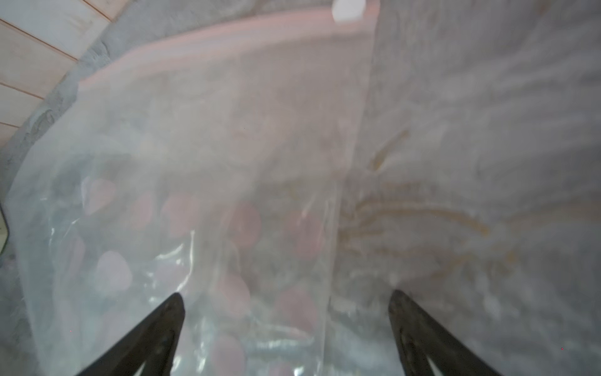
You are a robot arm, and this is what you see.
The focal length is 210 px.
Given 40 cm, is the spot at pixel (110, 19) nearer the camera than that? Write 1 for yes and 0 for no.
1
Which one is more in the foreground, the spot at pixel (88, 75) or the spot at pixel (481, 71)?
spot at pixel (481, 71)
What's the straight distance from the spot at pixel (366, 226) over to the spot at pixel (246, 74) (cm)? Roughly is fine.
12
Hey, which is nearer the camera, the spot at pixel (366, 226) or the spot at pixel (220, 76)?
spot at pixel (366, 226)
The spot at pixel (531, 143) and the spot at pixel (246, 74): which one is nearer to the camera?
spot at pixel (531, 143)
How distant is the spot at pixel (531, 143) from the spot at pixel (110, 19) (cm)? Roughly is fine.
32
